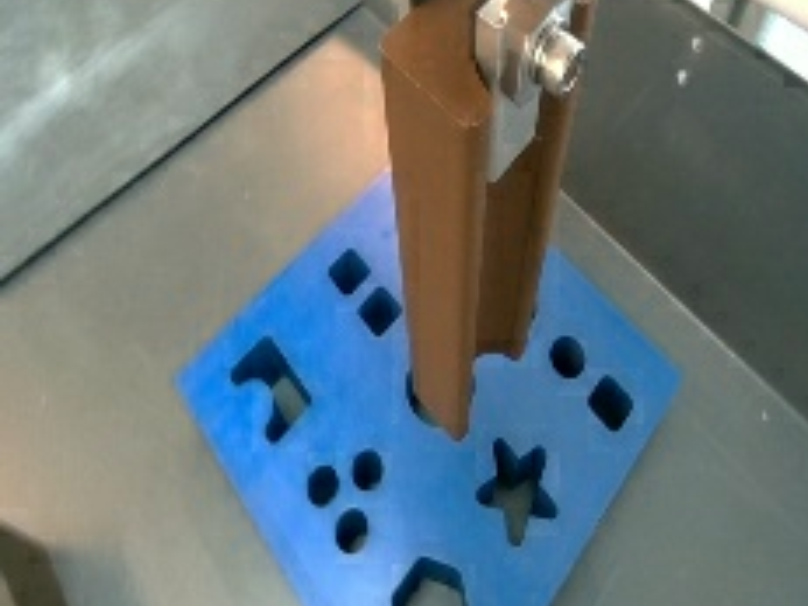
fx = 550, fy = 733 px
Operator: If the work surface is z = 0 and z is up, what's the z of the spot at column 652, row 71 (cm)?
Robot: 10.7 cm.
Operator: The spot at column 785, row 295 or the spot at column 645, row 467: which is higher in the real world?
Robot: The spot at column 785, row 295.
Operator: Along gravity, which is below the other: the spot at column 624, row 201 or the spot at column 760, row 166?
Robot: The spot at column 624, row 201.
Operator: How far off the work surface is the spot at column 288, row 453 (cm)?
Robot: 4.9 cm.
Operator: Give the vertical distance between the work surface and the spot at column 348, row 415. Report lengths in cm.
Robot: 4.9 cm.
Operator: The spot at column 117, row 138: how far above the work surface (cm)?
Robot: 2.5 cm.
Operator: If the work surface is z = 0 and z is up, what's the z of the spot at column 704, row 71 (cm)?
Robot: 12.4 cm.
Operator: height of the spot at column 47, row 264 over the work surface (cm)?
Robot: 0.0 cm.
